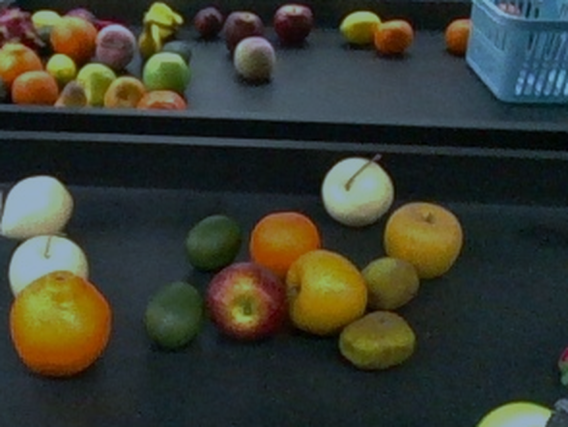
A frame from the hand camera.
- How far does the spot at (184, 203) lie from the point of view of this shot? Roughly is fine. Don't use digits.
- One hundred three centimetres
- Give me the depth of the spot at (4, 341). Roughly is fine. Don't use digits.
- Seventy-four centimetres
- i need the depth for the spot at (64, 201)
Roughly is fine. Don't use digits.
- Ninety-one centimetres
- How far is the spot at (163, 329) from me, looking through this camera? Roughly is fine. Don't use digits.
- Seventy-four centimetres
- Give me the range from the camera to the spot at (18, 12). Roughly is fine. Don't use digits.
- One hundred fifty-six centimetres
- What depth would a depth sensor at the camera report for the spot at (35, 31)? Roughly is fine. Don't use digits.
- One hundred fifty-nine centimetres
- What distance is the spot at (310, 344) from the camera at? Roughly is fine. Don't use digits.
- Seventy-eight centimetres
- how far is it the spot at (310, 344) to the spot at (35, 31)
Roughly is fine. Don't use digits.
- One hundred ten centimetres
